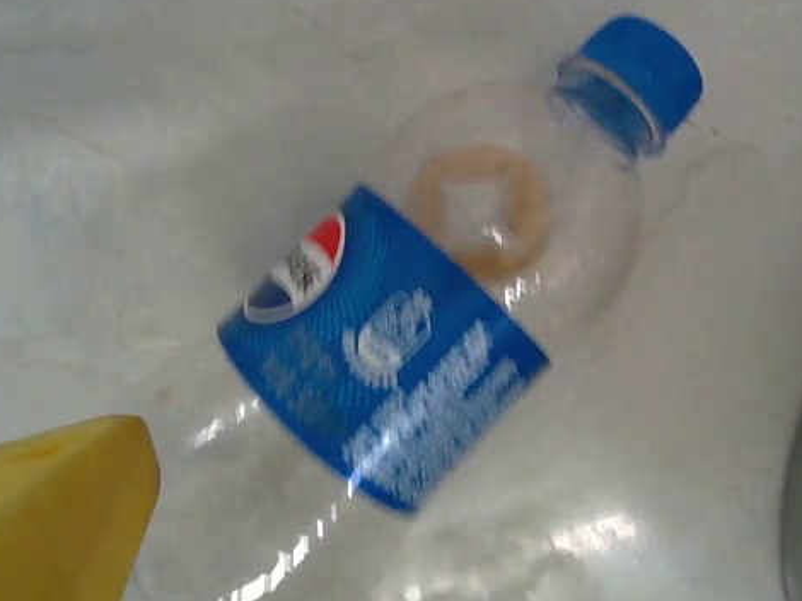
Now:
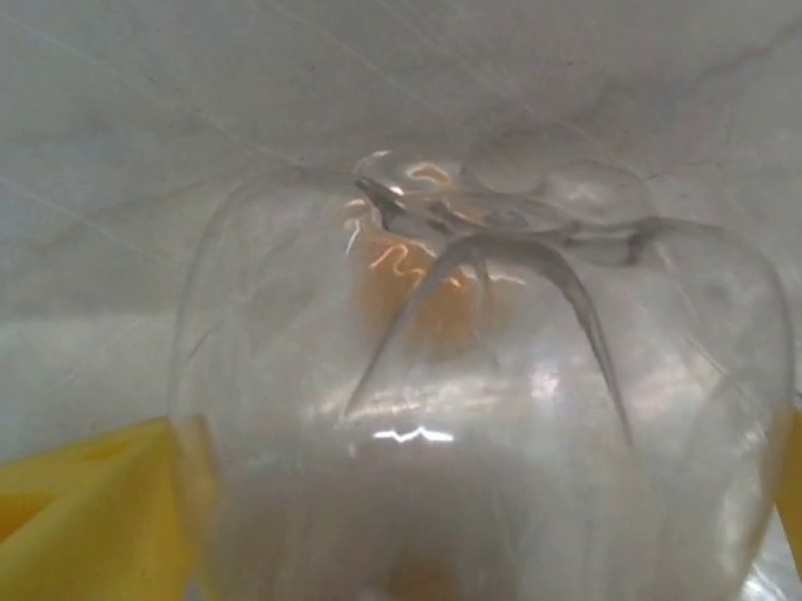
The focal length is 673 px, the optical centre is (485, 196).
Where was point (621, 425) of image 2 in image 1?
out of view
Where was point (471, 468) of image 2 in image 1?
out of view
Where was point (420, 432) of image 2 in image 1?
out of view
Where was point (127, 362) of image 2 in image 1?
out of view
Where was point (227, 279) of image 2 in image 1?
out of view
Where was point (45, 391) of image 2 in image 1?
out of view
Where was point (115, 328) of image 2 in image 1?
out of view
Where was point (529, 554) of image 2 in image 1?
out of view
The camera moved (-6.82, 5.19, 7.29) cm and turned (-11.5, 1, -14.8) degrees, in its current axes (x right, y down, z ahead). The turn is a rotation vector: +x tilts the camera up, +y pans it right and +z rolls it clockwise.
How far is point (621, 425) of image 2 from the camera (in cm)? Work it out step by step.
Same point in image 1: out of view, so can't triangulate
Depth ≈ 10.0 cm
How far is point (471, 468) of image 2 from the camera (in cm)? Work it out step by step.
Same point in image 1: out of view, so can't triangulate
Depth ≈ 9.4 cm
